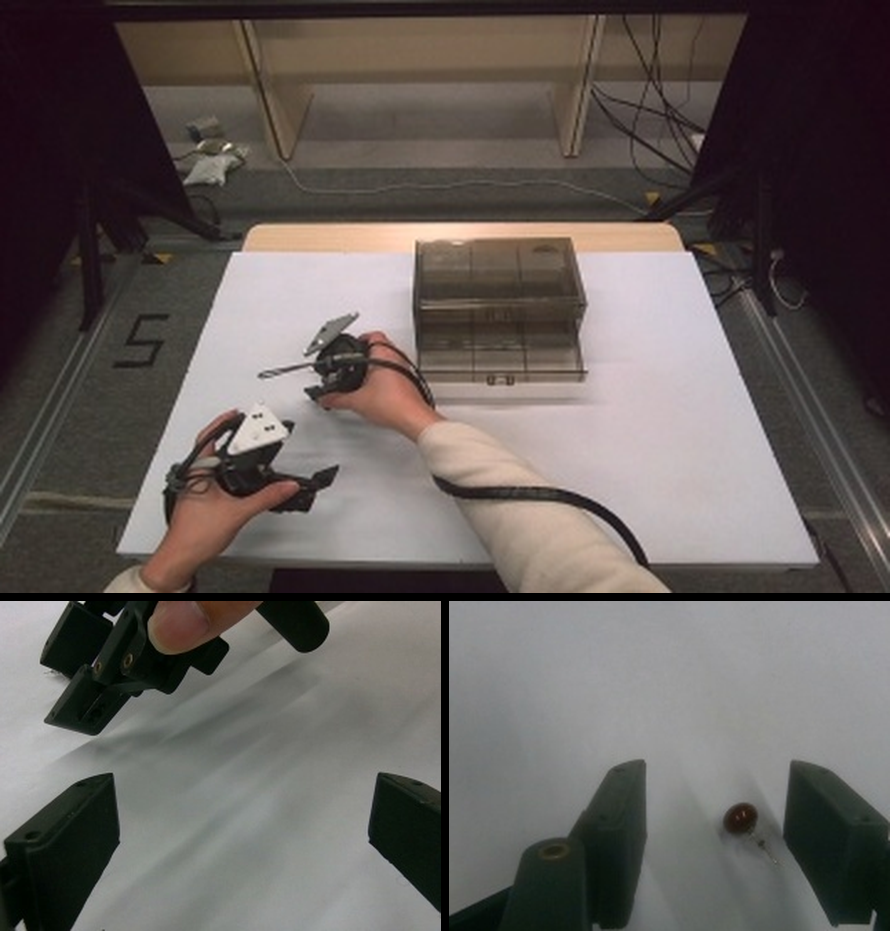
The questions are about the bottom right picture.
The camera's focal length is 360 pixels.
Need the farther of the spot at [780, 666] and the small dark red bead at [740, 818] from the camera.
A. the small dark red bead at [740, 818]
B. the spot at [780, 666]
B.

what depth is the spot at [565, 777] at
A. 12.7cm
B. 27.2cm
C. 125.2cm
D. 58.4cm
A.

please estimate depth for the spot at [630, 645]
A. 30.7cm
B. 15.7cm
B.

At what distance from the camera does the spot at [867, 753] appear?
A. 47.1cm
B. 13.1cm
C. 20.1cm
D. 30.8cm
B.

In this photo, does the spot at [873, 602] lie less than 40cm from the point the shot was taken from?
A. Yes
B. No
A.

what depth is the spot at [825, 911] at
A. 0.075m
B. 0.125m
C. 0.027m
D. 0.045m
A.

